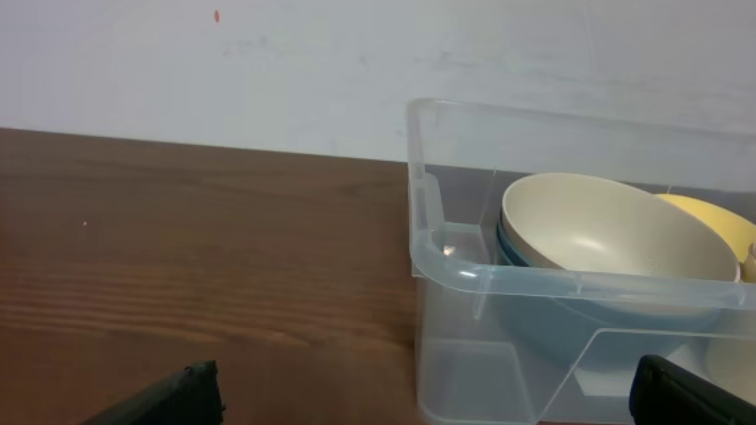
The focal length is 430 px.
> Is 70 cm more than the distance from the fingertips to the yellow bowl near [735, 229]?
yes
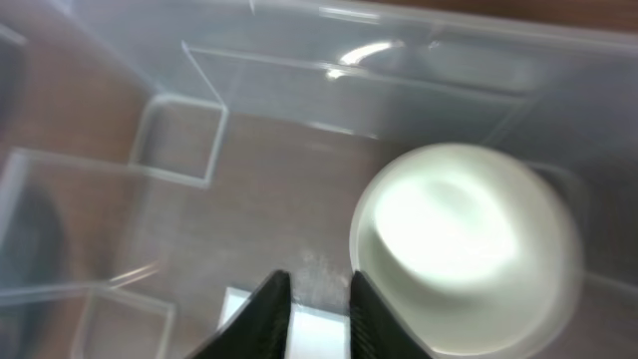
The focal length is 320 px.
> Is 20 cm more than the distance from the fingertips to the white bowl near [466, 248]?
yes
